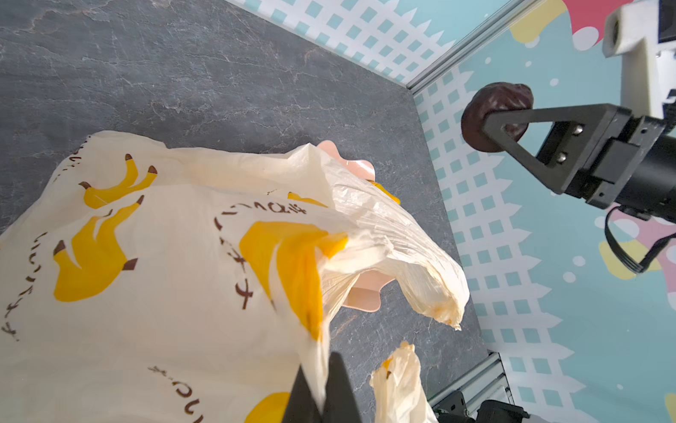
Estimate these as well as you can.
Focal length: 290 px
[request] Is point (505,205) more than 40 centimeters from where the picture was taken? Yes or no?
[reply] Yes
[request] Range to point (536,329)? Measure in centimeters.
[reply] 68.3 centimeters
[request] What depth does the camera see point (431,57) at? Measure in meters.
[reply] 0.829 meters
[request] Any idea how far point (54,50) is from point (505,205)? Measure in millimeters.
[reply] 864 millimeters
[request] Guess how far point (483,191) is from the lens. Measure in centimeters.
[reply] 77.4 centimeters
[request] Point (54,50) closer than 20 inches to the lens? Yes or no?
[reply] Yes
